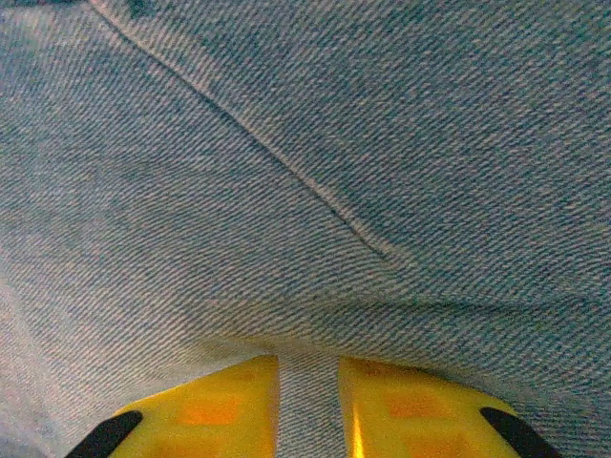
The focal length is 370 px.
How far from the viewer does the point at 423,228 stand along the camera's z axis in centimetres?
7.7

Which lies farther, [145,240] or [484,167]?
[145,240]

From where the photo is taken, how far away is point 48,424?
0.134 meters

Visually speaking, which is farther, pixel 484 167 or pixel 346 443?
pixel 346 443

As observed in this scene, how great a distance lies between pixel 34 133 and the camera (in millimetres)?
100

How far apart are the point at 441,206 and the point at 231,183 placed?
47 millimetres

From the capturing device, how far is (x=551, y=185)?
0.222 ft

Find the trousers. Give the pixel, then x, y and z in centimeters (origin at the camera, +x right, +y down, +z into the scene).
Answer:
[307, 383], at (0.0, 4.0, 9.8)

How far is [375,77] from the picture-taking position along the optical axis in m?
0.071

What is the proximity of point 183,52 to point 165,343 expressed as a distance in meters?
0.073

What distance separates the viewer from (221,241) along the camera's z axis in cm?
9.3

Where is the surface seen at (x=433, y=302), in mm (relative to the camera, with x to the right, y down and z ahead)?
(28, 16, 81)

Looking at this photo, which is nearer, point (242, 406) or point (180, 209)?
point (242, 406)

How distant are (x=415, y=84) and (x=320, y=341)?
0.060 metres

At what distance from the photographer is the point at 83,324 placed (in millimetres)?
111

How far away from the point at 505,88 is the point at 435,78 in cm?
1.2

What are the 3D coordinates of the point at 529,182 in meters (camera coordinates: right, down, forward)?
(0.041, -0.009, 0.069)

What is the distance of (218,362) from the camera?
103 mm
